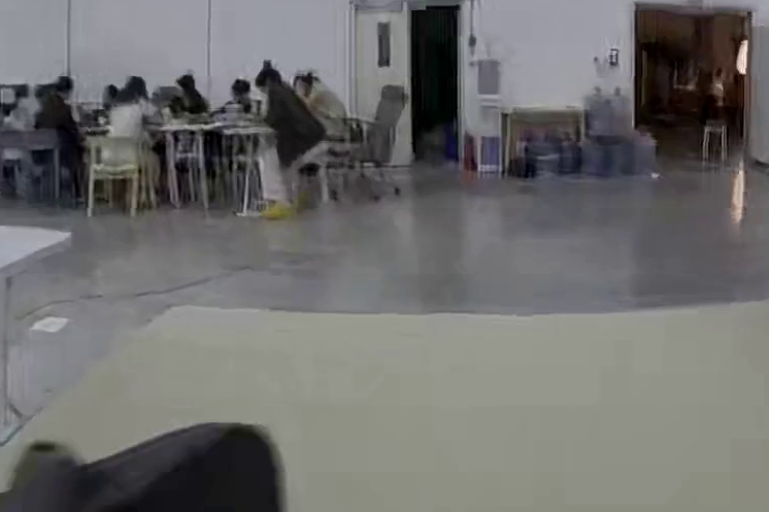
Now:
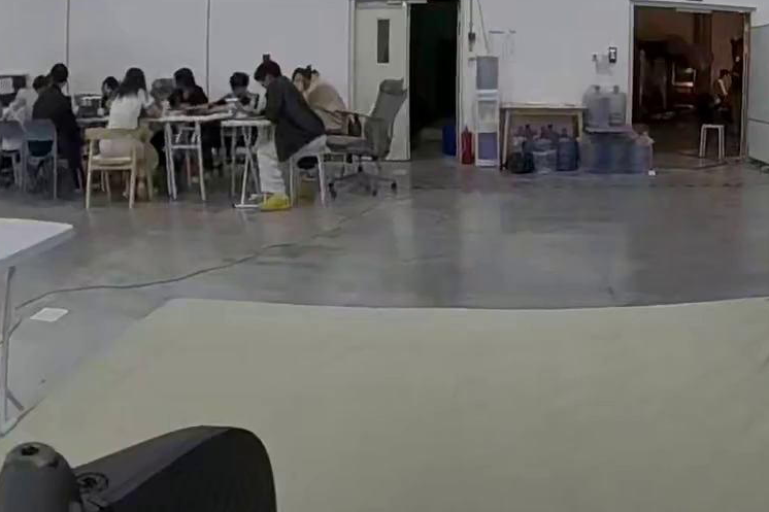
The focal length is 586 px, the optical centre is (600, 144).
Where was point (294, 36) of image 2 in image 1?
[294, 41]
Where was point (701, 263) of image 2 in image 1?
[705, 264]
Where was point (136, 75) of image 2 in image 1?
[137, 83]
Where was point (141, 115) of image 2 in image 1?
[143, 124]
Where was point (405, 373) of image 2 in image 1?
[405, 381]
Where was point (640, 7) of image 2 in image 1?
[641, 8]
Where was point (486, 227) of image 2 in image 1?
[489, 231]
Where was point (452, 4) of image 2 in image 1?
[452, 9]
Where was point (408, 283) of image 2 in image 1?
[412, 289]
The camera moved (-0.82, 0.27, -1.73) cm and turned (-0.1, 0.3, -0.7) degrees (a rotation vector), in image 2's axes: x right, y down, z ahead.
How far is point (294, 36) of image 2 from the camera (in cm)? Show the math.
Same point in image 1: (294, 41)
Lens distortion: too large to triangulate
Estimated depth ≈ 661.8 cm
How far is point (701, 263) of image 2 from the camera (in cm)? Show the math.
Same point in image 1: (705, 264)
Lens distortion: small
Without the rotation = (705, 264) rotated by (0.1, -0.3, 0.7) degrees = (700, 264)
Disparity in x = 700 - 701 = -1 px, too small to triangulate
Estimated depth ≈ 360.8 cm
